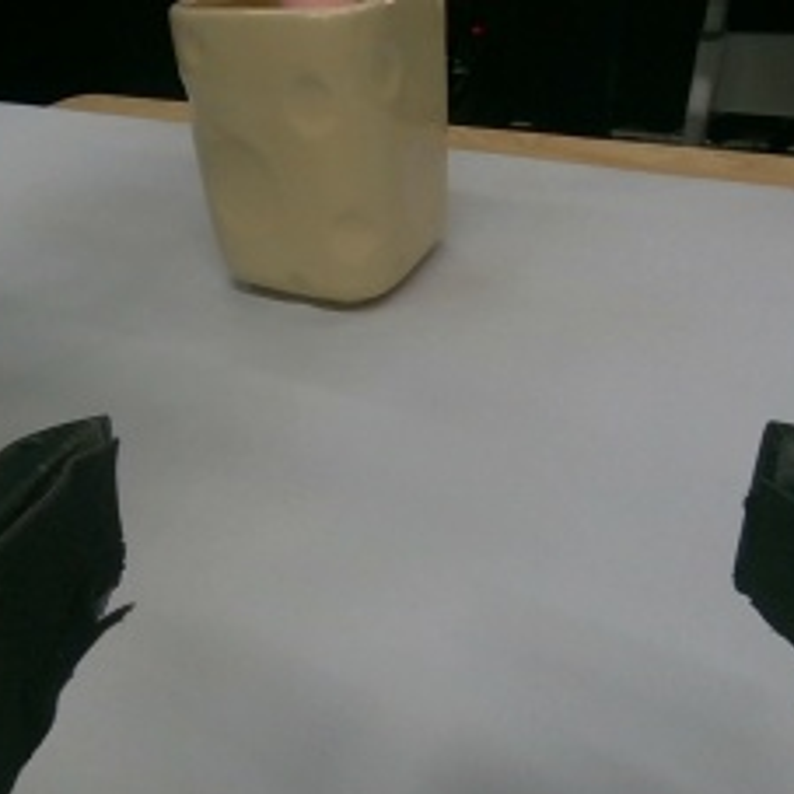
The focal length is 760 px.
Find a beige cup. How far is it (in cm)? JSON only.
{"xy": [313, 78], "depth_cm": 24.8}
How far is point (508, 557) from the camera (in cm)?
20.0
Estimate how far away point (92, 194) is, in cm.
43.8
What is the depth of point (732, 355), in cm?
26.0
